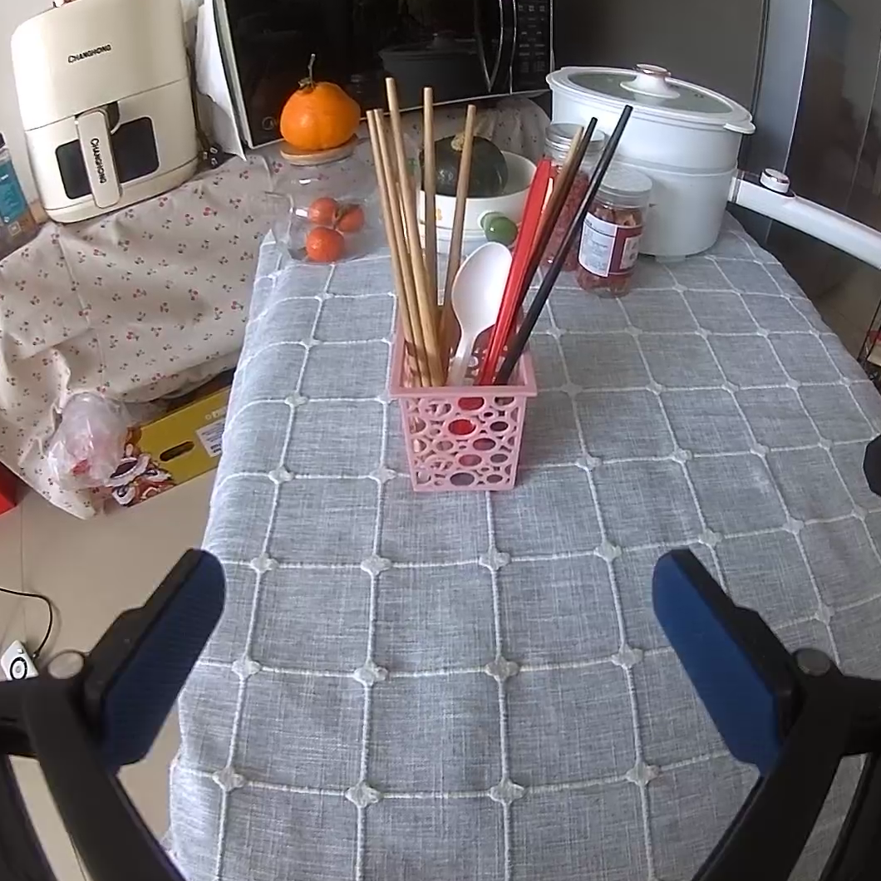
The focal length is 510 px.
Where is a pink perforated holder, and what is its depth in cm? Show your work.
Position in the image: (460, 433)
Opposite edges: (400, 409), (523, 429)
Size in pixels = sqrt((523 - 400)**2 + (429 - 409)**2) = 125 px
Physical size ~ 7.0 cm
Depth = focal length * physical size / size in pixels = 510 * 7.0 / 125 = 28.6 cm
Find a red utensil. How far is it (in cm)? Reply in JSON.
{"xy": [521, 272], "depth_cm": 27.4}
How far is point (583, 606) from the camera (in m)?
0.272
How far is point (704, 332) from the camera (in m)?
0.430
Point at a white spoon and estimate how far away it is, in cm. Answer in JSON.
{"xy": [479, 283], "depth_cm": 29.0}
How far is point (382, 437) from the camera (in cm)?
36.7
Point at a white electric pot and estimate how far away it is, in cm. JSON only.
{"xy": [682, 133], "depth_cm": 39.0}
